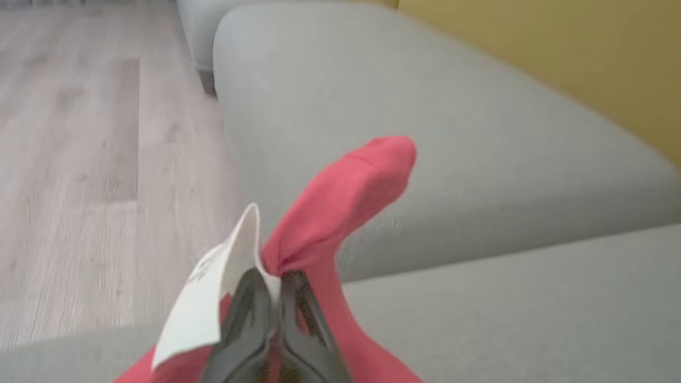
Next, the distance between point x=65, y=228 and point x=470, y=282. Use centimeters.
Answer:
Around 91.4 cm.
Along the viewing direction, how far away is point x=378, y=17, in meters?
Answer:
Around 1.214 m.
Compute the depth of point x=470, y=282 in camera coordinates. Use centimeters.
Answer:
Around 37.9 cm.
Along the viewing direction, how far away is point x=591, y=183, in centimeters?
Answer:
Around 61.2 cm.
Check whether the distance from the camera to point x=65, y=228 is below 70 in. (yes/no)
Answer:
Yes.
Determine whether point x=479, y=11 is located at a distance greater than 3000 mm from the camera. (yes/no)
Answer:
No.
